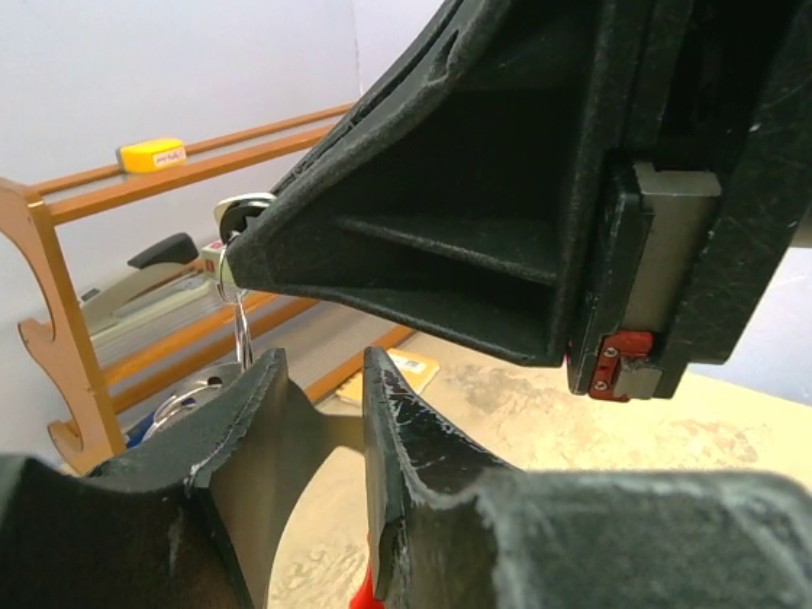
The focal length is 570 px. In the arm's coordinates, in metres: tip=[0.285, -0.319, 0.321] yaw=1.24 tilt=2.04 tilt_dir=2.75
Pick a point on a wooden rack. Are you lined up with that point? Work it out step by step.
Wooden rack: at (60, 344)
Going straight down, the gripper lands at: (324, 360)
Gap right in the image ≈ -0.230 m
Gap up in the image ≈ 0.255 m
Image right, in the arm's axes = (cos(yaw), sin(yaw)) = (cos(1.24), sin(1.24)) = (0.325, 0.946)
Image up, in the arm's axes = (-sin(yaw), cos(yaw)) = (-0.946, 0.325)
Move = gap right × image right + gap up × image up = -0.230 × (0.325, 0.946) + 0.255 × (-0.946, 0.325) = (-0.316, -0.135) m
Goal = tip + move = (0.285, -0.319) + (-0.316, -0.135) = (-0.031, -0.454) m
Distance to move = √((-0.316)² + (-0.135)²) = 0.344 m
Lined up (within 0.02 m)? 0.344 ≥ 0.02, so no
